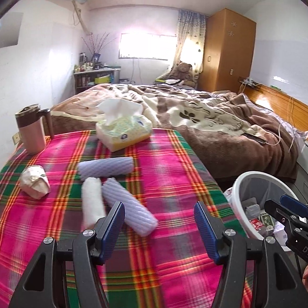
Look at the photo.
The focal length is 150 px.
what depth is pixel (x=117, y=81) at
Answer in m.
2.282 meters
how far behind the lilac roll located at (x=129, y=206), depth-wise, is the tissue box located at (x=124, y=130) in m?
0.157 meters
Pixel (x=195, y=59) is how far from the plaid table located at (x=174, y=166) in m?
2.597 meters
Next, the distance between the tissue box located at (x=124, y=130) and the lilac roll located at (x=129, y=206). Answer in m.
0.208 meters
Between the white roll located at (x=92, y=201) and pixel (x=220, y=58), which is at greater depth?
Pixel (x=220, y=58)
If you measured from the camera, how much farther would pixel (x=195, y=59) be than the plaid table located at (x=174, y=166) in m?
1.805 meters
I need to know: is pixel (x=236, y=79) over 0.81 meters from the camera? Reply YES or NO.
YES
